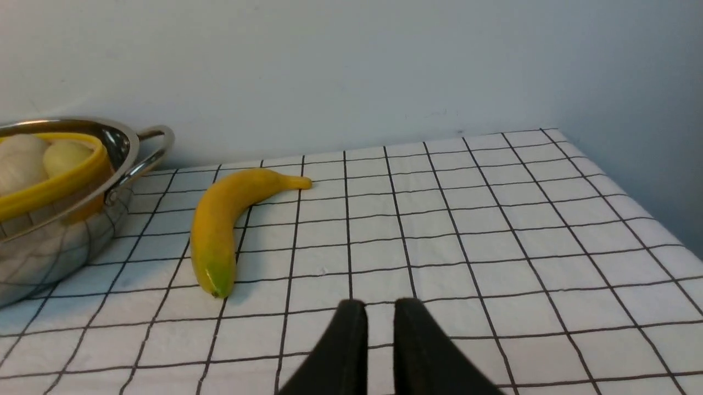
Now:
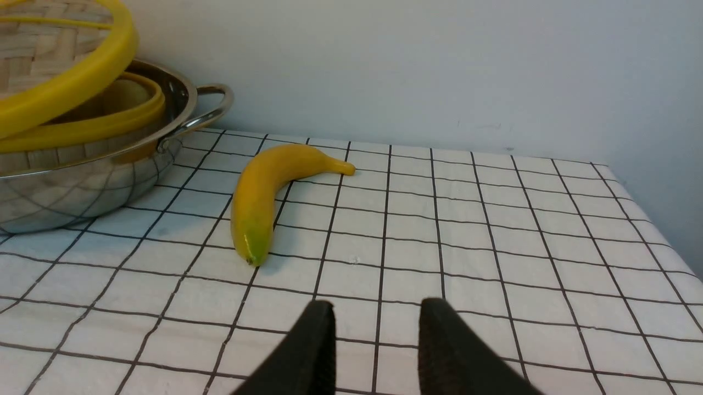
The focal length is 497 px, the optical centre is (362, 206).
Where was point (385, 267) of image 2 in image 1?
[353, 273]
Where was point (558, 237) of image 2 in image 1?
[517, 208]
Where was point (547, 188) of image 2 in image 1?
[501, 162]
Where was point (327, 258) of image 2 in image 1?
[295, 275]
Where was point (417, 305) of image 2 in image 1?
[389, 303]
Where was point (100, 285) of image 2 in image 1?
[69, 348]
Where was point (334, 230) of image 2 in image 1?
[298, 246]
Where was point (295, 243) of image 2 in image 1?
[261, 267]
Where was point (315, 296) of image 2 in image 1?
[287, 315]
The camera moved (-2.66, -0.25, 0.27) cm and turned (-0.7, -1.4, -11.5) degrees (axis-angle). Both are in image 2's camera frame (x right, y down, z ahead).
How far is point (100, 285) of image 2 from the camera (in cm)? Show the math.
Match in image 1: (69, 348)
Lens distortion: small
With the camera's turn undone = (69, 348) rotated by (0.7, 1.4, 11.5) degrees = (65, 281)
Shift in x = 65 − 100 = -35 px
Pixels from centre = 65 − 362 = -297 px
Depth = (focal length × move right − pixels from centre × move ahead) ÷ shift = (497 × (-2.66) − (-297) × 0.27) ÷ (-35) = (-1322.02 − (-80.19)) ÷ (-35) = -1241.83 ÷ (-35) = 35.5 cm
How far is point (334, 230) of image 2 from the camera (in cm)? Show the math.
Match in image 1: (298, 246)
Lens distortion: small
With the camera's turn undone = (298, 246) rotated by (0.7, 1.4, 11.5) degrees = (304, 228)
Shift in x = 304 − 334 = -30 px
Pixels from centre = 304 − 362 = -58 px
Depth = (focal length × move right − pixels from centre × move ahead) ÷ shift = (497 × (-2.66) − (-58) × 0.27) ÷ (-30) = (-1322.02 − (-15.66)) ÷ (-30) = -1306.36 ÷ (-30) = 43.5 cm
